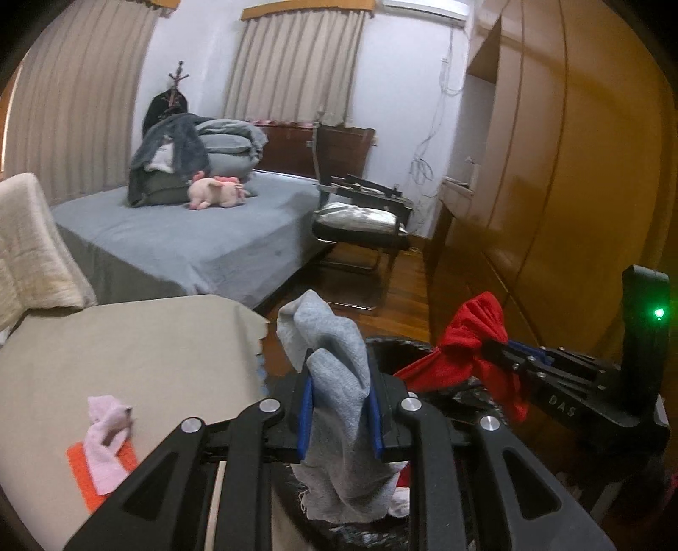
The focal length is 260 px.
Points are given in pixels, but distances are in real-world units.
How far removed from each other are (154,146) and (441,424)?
5.165 ft

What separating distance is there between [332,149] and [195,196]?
1.564m

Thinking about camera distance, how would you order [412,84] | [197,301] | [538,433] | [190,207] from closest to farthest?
[538,433] < [197,301] < [190,207] < [412,84]

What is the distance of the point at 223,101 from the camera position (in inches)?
85.08

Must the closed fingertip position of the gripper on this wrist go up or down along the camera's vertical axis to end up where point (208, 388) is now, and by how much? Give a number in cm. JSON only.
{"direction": "down", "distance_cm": 9.8}

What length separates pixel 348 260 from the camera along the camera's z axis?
1.950m

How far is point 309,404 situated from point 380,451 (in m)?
0.032

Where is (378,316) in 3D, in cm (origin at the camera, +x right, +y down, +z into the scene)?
(22.0, 15.1, 141.7)

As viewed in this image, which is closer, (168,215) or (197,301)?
(197,301)

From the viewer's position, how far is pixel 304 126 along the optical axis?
2.185 metres

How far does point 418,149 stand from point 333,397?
2.519 m

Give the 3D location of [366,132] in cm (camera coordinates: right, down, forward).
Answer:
(26.0, -144.6, 208.9)

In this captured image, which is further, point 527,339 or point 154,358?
point 527,339

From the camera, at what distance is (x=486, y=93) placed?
155.7 cm

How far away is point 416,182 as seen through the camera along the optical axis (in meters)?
2.223

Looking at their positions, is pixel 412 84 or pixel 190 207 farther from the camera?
pixel 412 84

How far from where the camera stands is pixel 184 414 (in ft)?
0.830

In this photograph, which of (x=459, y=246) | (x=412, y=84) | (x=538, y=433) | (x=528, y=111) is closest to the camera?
(x=538, y=433)

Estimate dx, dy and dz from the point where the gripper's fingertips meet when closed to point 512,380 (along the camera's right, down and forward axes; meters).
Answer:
(0.141, 0.040, 0.036)

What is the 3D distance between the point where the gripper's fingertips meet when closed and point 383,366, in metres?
0.327

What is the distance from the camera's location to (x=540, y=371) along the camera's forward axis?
0.131 metres

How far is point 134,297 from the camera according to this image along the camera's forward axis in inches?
27.04

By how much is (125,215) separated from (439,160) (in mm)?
2458

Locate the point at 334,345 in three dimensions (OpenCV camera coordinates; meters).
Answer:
(-0.002, 0.024, 0.107)

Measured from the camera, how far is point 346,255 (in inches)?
80.45

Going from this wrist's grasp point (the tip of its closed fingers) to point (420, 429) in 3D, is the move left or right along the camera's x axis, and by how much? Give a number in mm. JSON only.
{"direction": "right", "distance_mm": 24}

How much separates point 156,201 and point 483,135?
2.506 metres
